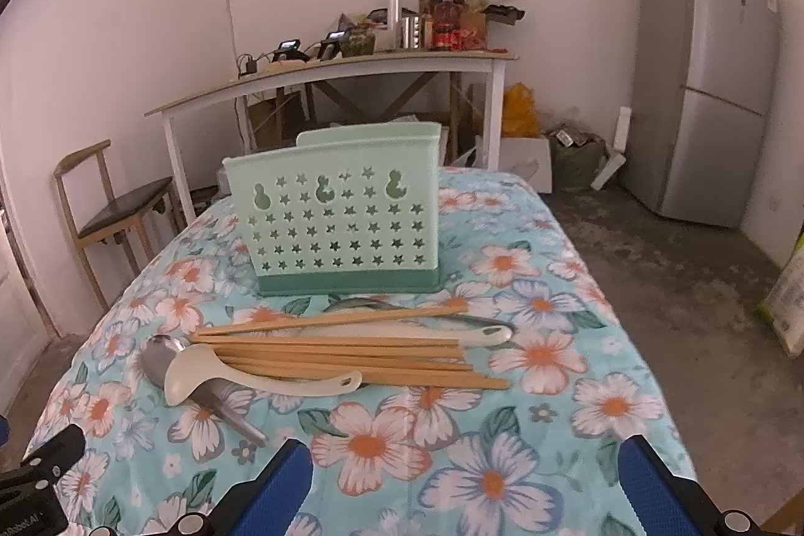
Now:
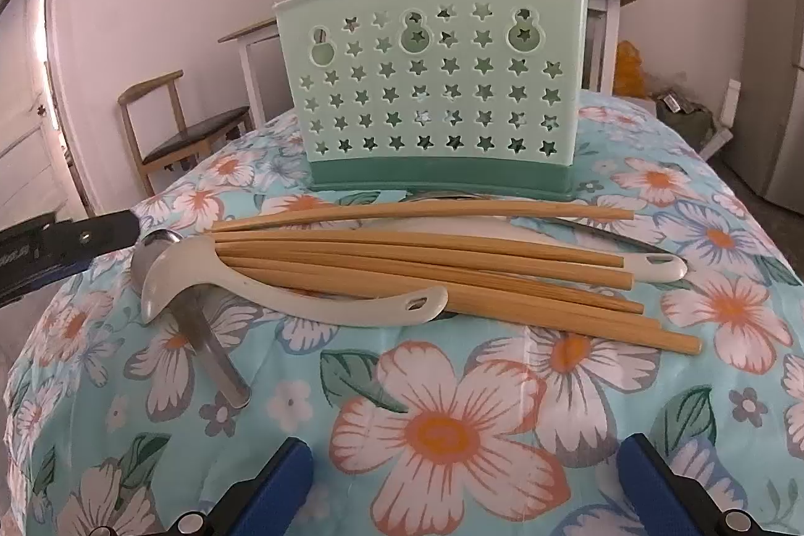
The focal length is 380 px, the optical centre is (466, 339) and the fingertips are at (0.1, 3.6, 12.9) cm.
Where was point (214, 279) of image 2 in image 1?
[221, 375]
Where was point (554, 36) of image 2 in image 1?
[416, 187]
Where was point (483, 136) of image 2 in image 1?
[376, 255]
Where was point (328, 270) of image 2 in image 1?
[291, 364]
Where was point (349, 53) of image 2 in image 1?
[281, 202]
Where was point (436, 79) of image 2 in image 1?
[341, 221]
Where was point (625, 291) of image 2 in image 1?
[461, 359]
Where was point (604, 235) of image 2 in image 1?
[458, 317]
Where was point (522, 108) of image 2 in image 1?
[399, 235]
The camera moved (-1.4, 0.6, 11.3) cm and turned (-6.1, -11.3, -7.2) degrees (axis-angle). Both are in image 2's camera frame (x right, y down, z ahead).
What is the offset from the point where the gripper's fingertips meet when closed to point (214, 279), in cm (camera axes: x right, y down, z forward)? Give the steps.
Match in image 1: (221, 375)
Lens distortion: too large to triangulate
Depth by eye: about 14.4 cm
Right of the camera: about -11.5 cm
Down from the camera: about -2.7 cm
From the fingertips = (right, down, depth) - fingertips = (-11.5, -2.7, 14.4) - (0.1, 3.6, 12.9) = (-11.6, -6.3, 1.5) cm
Is that point where the fingertips would close? no
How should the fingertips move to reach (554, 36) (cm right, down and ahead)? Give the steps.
Match in image 1: (416, 187)
Lens distortion: too large to triangulate
Depth by eye: about 13.9 cm
Right of the camera: about 4.3 cm
Down from the camera: about -15.0 cm
From the fingertips = (right, down, depth) - fingertips = (4.3, -15.0, 13.9) - (0.1, 3.6, 12.9) = (4.2, -18.6, 1.0) cm
Is that point where the fingertips would close? no
